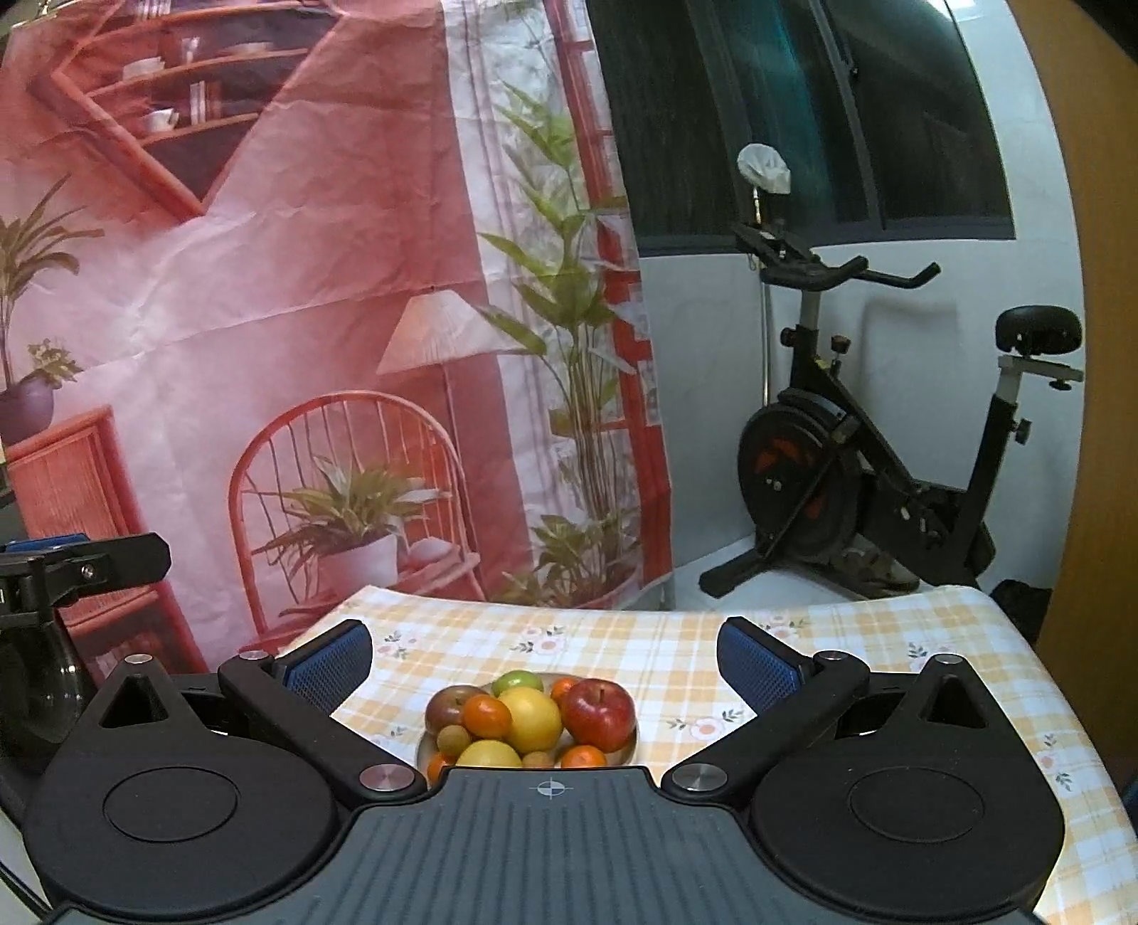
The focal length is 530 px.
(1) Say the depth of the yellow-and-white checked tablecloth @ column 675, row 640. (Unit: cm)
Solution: 56 cm
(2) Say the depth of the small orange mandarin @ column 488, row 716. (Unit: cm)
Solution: 40 cm
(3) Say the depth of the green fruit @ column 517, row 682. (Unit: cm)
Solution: 47 cm
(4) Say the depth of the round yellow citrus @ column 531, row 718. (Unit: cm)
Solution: 42 cm
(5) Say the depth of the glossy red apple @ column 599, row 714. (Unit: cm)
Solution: 40 cm
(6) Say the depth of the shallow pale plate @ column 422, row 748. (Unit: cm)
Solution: 43 cm
